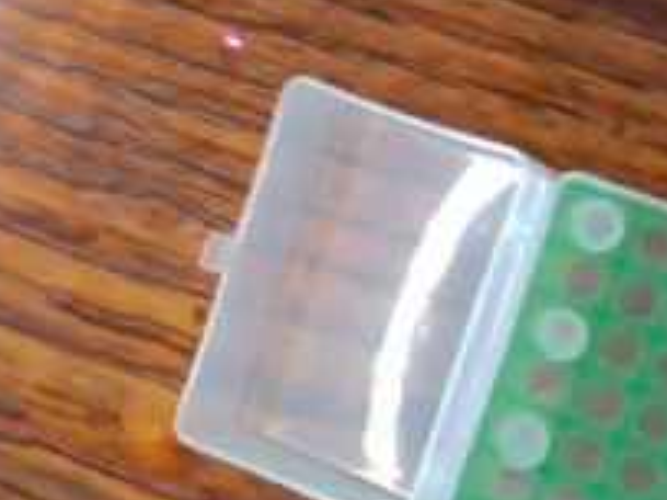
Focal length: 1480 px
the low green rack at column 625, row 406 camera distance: 44cm
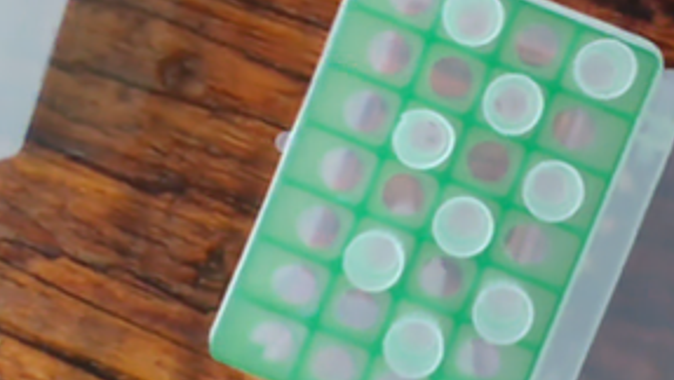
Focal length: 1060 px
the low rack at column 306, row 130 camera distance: 29cm
